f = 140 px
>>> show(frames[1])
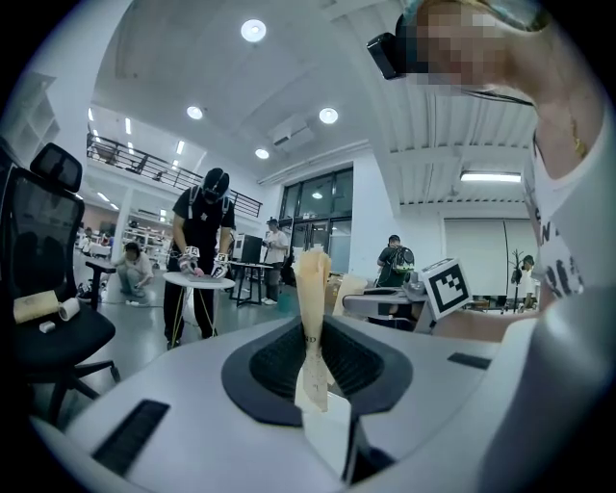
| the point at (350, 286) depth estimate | 0.24 m |
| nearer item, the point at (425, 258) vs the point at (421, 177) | The point at (421, 177) |
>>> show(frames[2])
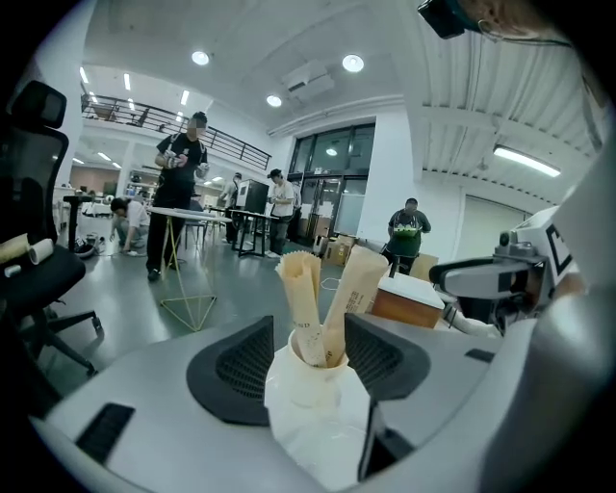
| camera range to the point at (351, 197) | 4.07 m |
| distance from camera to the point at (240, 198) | 2.10 m |
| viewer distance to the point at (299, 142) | 5.27 m |
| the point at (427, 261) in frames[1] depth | 2.78 m |
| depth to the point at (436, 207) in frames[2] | 2.53 m |
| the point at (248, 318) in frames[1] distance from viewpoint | 1.83 m |
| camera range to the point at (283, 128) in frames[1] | 3.95 m |
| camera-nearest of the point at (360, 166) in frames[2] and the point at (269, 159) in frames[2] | The point at (360, 166) in frames[2] |
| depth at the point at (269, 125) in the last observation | 5.20 m |
